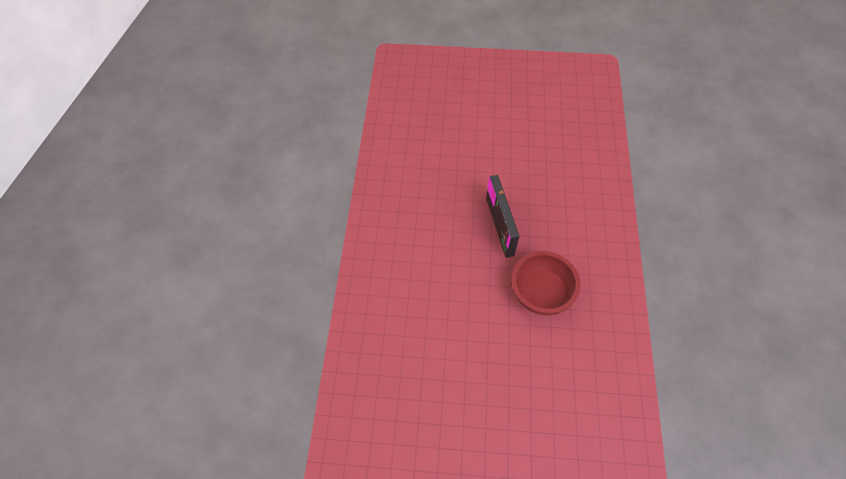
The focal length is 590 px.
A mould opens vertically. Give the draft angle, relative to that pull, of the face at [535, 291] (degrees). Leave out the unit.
90

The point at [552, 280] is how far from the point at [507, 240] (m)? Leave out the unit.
0.057

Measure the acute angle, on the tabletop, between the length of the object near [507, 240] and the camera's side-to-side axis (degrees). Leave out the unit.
77

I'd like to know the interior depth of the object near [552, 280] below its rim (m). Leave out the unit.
0.017

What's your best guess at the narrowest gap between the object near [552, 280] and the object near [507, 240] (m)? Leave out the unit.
0.012

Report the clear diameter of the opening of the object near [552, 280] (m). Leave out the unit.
0.054

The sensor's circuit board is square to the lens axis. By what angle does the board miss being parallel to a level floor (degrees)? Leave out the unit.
30

